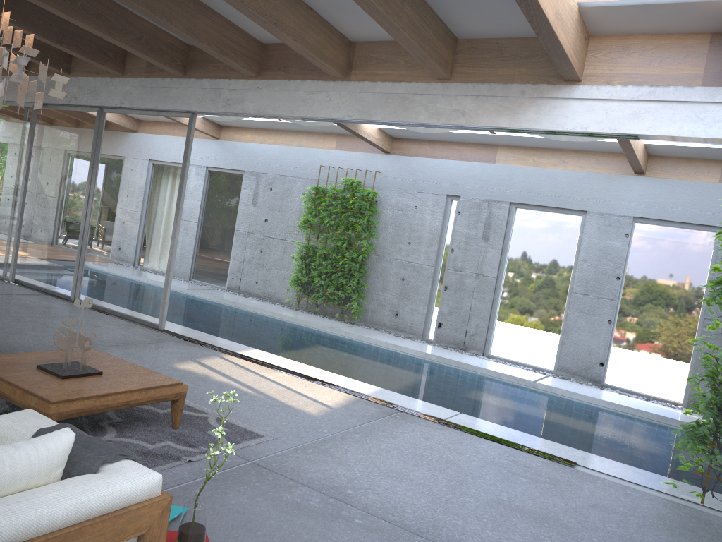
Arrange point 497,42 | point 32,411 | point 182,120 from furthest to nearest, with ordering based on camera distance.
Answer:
point 182,120, point 497,42, point 32,411

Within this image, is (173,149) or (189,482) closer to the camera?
(189,482)

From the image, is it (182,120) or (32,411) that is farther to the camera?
(182,120)

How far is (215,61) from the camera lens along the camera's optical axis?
7340 millimetres

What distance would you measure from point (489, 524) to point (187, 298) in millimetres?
8576

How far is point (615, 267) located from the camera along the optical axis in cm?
898

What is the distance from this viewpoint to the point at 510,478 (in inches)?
183

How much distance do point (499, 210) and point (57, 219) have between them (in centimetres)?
667

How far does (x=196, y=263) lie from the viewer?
13.5 metres

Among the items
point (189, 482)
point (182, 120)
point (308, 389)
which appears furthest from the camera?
point (182, 120)

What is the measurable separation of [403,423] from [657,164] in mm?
5775

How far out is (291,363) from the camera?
23.7 feet

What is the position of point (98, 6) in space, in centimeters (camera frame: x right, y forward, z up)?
(-273, 650, 274)

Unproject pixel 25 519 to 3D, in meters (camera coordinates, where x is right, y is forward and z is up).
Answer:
(-1.10, 2.04, -0.81)

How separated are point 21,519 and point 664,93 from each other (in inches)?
194

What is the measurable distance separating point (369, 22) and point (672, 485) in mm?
4636

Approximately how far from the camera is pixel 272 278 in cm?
1227

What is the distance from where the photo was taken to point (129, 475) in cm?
244

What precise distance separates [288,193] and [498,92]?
7120mm

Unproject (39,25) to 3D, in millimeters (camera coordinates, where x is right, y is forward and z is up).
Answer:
(-3687, 7179, 2813)

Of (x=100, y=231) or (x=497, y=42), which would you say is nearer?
(x=497, y=42)

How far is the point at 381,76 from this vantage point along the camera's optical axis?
615 cm

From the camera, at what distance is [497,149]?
1008 cm
